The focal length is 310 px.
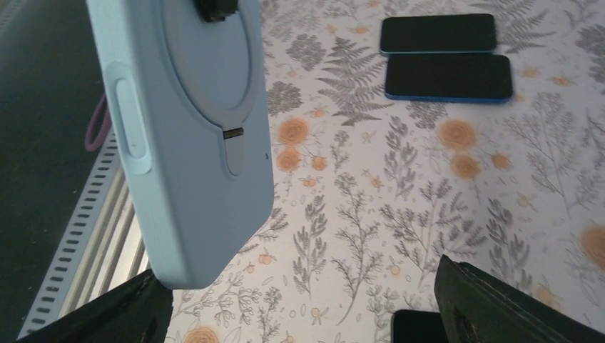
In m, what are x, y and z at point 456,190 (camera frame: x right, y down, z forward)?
(0.164, 0.017, 0.327)

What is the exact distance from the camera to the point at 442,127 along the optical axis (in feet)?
1.183

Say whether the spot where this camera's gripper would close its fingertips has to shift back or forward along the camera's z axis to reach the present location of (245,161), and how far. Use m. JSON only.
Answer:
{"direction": "forward", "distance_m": 0.023}

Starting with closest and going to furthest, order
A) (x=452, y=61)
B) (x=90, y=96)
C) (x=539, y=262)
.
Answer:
(x=539, y=262)
(x=452, y=61)
(x=90, y=96)

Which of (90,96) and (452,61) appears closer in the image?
(452,61)

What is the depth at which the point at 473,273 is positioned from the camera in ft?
0.269

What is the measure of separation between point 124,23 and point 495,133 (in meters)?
0.380

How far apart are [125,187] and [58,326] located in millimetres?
379

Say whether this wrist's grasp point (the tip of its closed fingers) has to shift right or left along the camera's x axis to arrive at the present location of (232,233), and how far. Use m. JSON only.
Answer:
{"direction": "left", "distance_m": 0.027}

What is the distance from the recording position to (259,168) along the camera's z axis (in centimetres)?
13.1

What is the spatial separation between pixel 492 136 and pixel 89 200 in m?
0.503

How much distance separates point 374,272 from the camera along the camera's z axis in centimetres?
30.7

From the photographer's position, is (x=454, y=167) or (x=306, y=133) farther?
(x=306, y=133)

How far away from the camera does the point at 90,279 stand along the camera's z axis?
1.143 feet

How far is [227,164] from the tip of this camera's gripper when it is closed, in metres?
0.048

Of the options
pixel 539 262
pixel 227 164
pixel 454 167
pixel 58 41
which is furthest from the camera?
pixel 58 41

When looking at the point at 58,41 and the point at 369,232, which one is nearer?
the point at 369,232

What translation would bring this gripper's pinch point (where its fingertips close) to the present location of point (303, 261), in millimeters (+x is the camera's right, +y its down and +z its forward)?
(-2, 57, 228)

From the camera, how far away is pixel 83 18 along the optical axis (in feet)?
1.881

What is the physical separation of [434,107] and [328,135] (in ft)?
0.438

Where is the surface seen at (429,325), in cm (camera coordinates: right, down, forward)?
(11.4, 13.6, 27.5)

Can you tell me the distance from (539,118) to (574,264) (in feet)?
0.531

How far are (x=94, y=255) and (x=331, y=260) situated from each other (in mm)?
283

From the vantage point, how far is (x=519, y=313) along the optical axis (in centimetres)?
6.3

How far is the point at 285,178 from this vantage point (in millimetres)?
368

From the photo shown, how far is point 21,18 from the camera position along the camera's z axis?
60.9cm

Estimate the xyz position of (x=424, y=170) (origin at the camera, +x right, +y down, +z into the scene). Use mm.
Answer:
(135, -4, 342)
